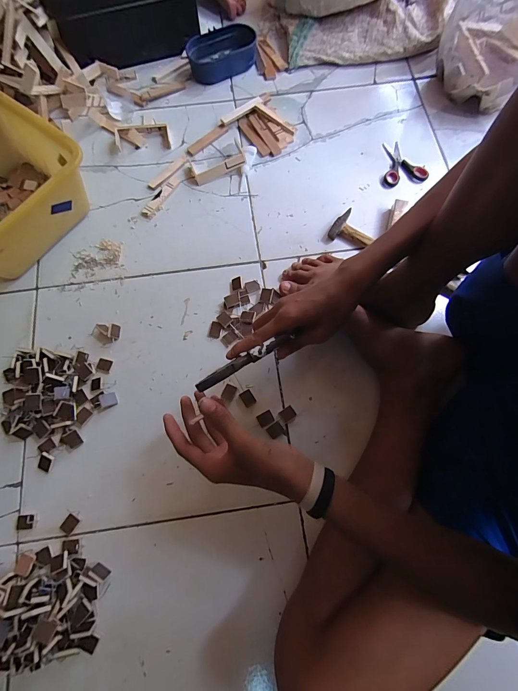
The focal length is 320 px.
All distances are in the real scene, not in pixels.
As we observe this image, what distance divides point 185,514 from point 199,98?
2.657 feet

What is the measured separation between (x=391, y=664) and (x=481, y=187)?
45.5cm

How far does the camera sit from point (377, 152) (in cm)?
64.8

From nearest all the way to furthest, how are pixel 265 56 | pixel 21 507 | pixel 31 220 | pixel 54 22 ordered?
pixel 21 507 < pixel 31 220 < pixel 54 22 < pixel 265 56

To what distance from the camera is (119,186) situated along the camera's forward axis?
623mm

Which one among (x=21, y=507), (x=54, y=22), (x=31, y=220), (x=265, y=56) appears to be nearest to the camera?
(x=21, y=507)

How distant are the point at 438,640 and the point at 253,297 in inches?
19.24

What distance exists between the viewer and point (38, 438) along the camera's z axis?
47.8 centimetres

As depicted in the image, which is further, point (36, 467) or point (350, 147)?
point (350, 147)

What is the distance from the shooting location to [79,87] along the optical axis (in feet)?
2.084

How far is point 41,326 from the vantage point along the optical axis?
536 millimetres

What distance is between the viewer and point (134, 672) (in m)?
0.400

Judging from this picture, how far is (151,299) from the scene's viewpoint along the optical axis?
554 mm

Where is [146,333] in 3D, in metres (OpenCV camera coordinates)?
(-0.188, -0.021, 0.536)

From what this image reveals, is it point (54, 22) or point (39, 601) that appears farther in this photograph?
point (54, 22)

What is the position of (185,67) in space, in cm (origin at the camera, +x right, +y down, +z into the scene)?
(-16.3, -61.3, 70.6)

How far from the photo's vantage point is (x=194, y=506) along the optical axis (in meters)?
0.459

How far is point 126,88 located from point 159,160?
20.7cm

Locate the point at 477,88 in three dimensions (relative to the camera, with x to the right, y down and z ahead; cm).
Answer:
(41.3, -48.5, 60.2)

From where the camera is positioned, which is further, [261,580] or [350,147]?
[350,147]

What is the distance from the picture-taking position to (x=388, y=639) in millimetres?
325

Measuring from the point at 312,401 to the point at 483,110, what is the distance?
2.272 feet

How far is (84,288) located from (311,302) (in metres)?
0.410
